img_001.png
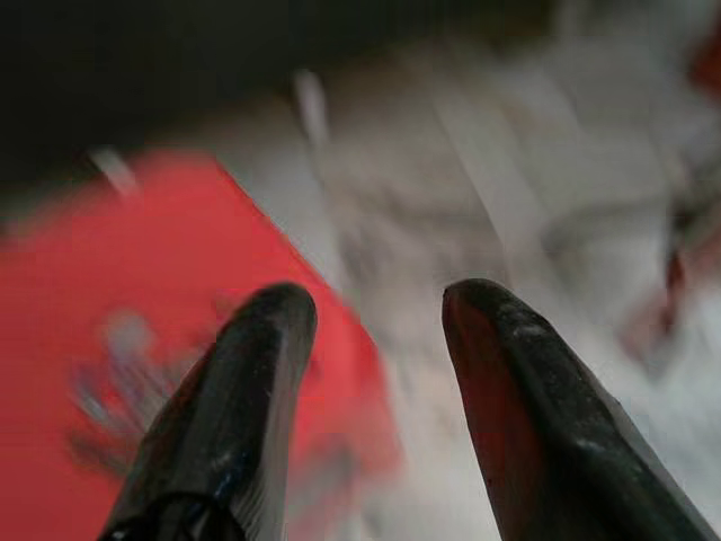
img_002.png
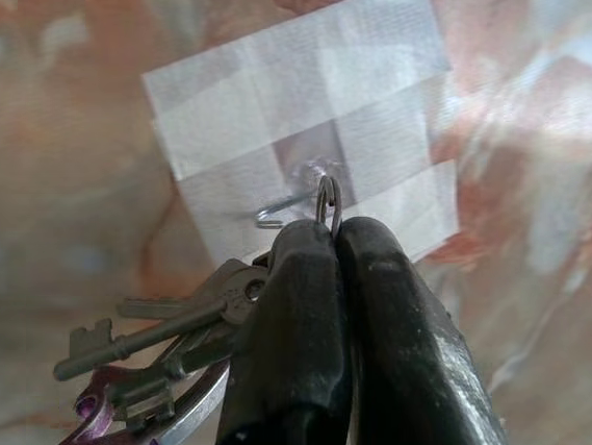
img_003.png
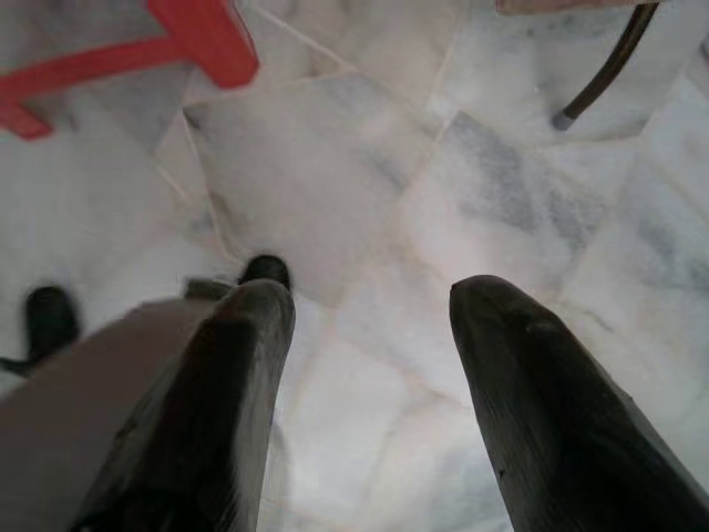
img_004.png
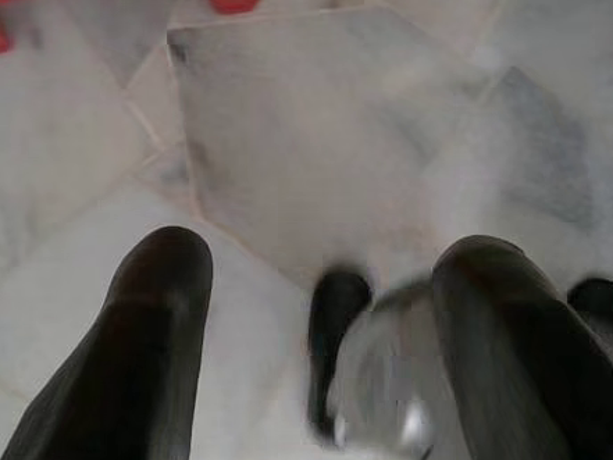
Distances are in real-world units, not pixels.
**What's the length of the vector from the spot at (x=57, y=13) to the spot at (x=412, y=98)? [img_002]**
The distance from the spot at (x=57, y=13) to the spot at (x=412, y=98) is 5.1 in.

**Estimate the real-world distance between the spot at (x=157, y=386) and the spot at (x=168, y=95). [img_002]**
The real-world distance between the spot at (x=157, y=386) and the spot at (x=168, y=95) is approximately 3.6 in.

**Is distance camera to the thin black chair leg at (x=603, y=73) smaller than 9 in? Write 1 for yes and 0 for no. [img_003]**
0

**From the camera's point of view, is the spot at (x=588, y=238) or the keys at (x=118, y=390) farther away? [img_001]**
Looking at the keys at (x=118, y=390) and the spot at (x=588, y=238), the one further back is the spot at (x=588, y=238).

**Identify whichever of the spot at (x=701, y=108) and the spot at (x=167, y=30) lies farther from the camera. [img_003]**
Measured from the camera, the farther of the spot at (x=701, y=108) and the spot at (x=167, y=30) is the spot at (x=701, y=108).

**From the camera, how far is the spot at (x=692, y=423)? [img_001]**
The spot at (x=692, y=423) lies at roughly 28.4 in from the camera.

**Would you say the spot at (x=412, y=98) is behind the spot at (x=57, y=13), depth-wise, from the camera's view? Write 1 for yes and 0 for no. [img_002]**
1

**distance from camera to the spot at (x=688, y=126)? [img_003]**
The spot at (x=688, y=126) appears at a camera distance of 26.0 in.

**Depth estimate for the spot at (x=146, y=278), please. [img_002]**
The depth at the spot at (x=146, y=278) is 6.4 in.

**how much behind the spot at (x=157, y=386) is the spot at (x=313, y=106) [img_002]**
The spot at (x=313, y=106) is more remote from the camera than the spot at (x=157, y=386) by 1.9 in.

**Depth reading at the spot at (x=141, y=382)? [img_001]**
The spot at (x=141, y=382) sits 11.7 in from the camera.

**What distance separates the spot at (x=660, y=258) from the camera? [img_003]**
Looking through the camera, the spot at (x=660, y=258) is about 26.7 in away.

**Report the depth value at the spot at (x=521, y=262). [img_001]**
The depth at the spot at (x=521, y=262) is 34.1 in.

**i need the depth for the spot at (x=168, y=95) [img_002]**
The picture puts the spot at (x=168, y=95) at a depth of 5.6 in.

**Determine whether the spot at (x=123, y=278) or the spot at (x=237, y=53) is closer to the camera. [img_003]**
Of the spot at (x=123, y=278) and the spot at (x=237, y=53), nearest the camera position is the spot at (x=237, y=53).

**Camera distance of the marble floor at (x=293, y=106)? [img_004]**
The estimated depth of the marble floor at (x=293, y=106) from the camera is 25.3 in.

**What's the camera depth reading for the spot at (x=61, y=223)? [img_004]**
The spot at (x=61, y=223) sits 25.2 in from the camera.

